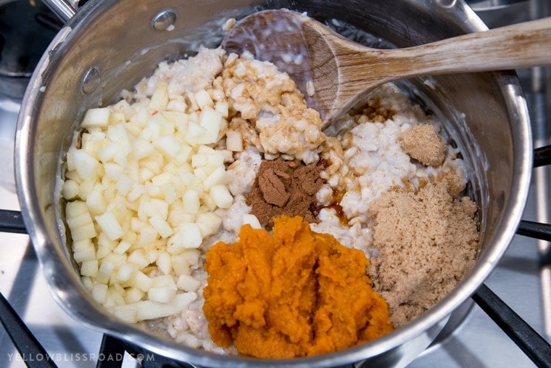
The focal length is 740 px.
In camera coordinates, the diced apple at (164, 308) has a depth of 11.5 inches.
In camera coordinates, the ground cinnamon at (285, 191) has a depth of 12.3 inches.
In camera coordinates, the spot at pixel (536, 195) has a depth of 13.5 inches.
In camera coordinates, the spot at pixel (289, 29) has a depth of 12.8 inches.
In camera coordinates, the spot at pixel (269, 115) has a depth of 12.9 inches.
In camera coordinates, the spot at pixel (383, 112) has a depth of 13.3 inches.
